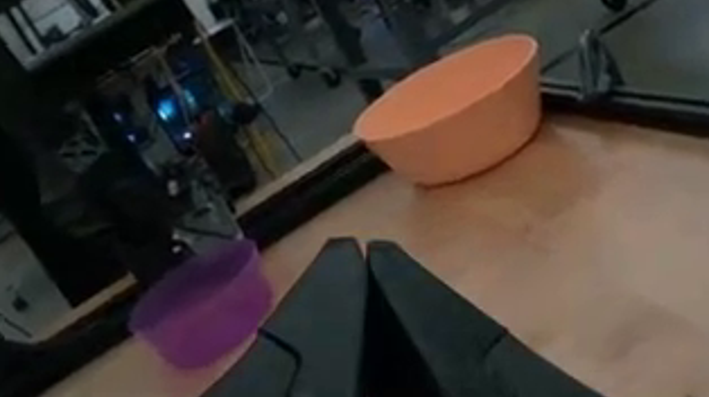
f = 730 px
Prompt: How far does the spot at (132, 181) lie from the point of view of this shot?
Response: Close to 25.5 inches.

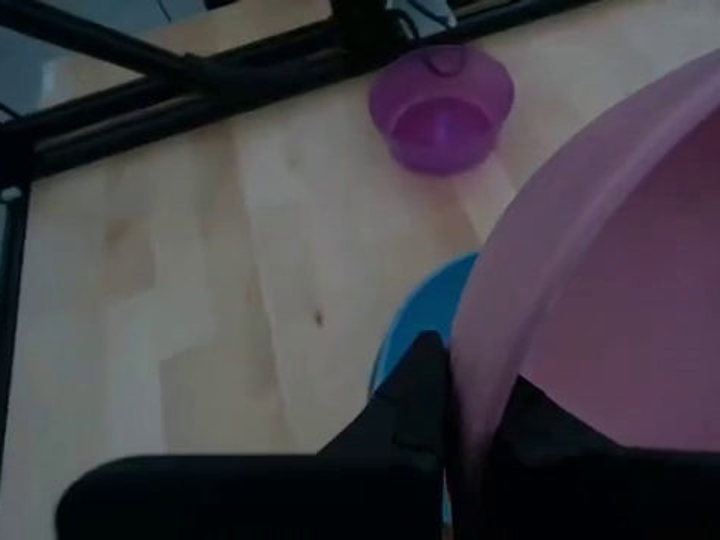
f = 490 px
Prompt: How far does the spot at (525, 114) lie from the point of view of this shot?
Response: Close to 16.6 inches.

